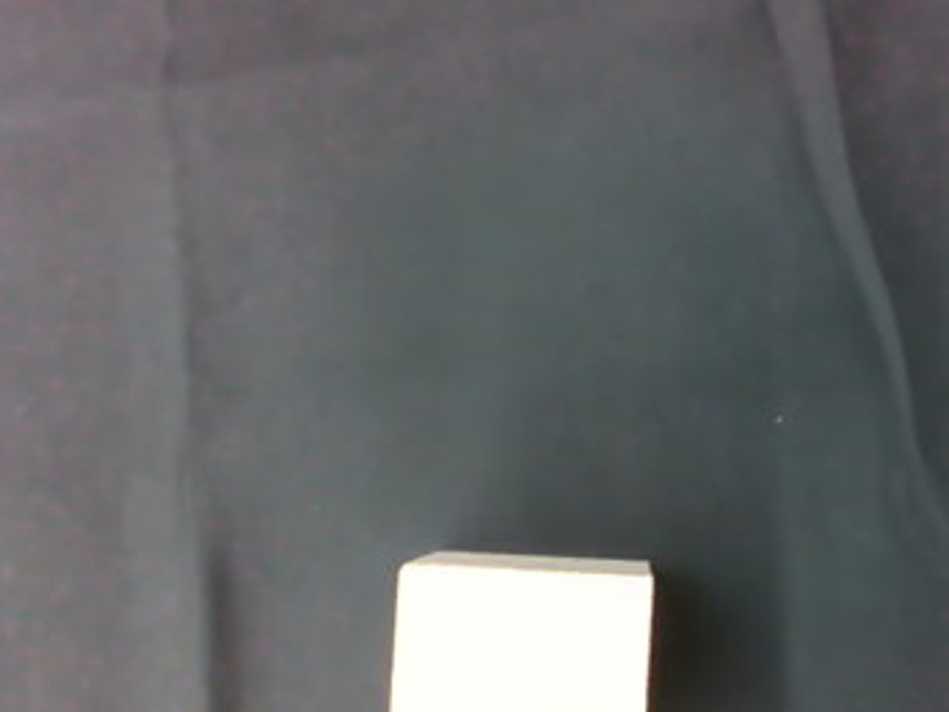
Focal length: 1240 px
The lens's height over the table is 0.354 m.
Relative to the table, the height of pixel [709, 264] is 0.000 m.
